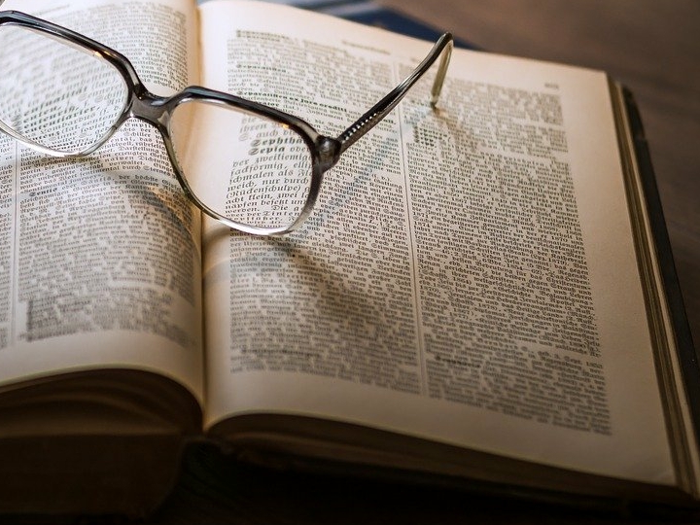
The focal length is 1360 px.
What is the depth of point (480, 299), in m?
0.48
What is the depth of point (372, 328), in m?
0.47
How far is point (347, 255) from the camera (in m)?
0.48
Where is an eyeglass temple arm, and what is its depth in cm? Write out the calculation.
Position in the image: (402, 91)
Opposite edges: (340, 146), (453, 46)
Span in pixels = √((453 − 340)² + (146 − 46)²) = 151 px
True span ≈ 5.5 cm
Depth = focal length × true span ÷ span in pixels = 1360 × 5.5 ÷ 151 = 49.5 cm
